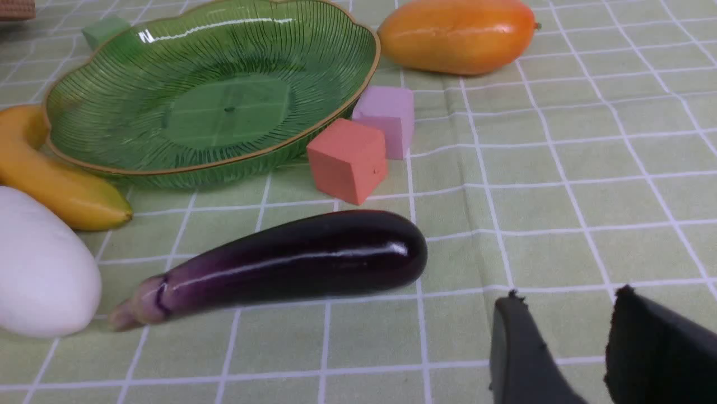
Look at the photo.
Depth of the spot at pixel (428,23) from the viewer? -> I'd say 38.4 cm.
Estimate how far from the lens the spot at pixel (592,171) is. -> About 31.3 cm from the camera.
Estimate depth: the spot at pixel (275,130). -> Roughly 38.2 cm.
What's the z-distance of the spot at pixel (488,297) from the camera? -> Its depth is about 25.6 cm.
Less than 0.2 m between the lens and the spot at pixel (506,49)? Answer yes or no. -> no
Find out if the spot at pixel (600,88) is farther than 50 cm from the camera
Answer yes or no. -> no
